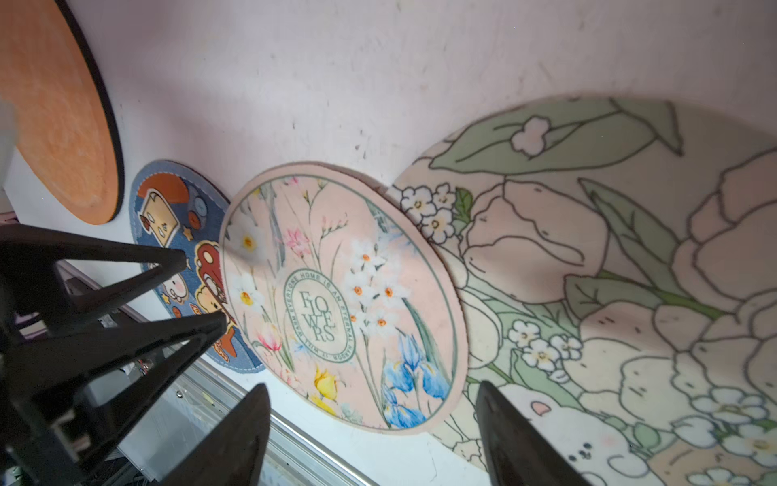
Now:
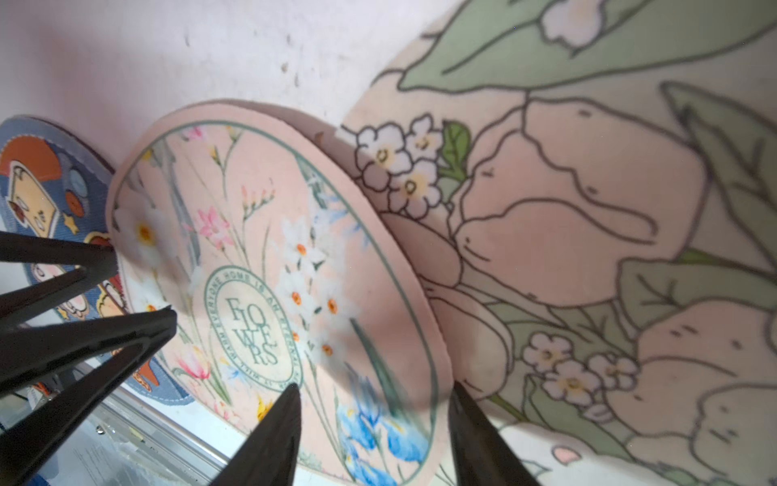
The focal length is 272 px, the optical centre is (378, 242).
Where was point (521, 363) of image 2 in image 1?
[507, 341]
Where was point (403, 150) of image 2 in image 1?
[431, 202]
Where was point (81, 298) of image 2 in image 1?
[183, 287]
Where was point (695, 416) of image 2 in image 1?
[619, 378]
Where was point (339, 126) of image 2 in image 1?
[390, 185]
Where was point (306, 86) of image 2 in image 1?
[371, 159]
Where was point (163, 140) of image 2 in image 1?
[269, 183]
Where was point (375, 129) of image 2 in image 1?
[414, 189]
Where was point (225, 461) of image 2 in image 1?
[282, 421]
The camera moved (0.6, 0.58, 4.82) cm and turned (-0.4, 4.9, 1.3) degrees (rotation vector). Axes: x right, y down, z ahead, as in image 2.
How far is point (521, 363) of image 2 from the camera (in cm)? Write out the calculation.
Same point in image 1: (507, 341)
Lens distortion: small, but non-square pixels can throw off triangulation
Depth by eye ≈ 8.6 cm
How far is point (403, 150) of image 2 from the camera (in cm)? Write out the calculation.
Same point in image 1: (431, 202)
Lens distortion: small
Corrected for the turn = (431, 202) rotated by (0.4, -4.9, -1.3) degrees = (406, 200)
Parallax in y = 200 - 150 = 50 px
Pixels from centre = 200 - 242 = -42 px
Depth = (focal length · move down - pixels from centre · move ahead) / parallax = (272 · 0.58 - (-42) · 4.82) / 50 = (157.76 - (-202.44)) / 50 = 360.2 / 50 = 7.2 cm
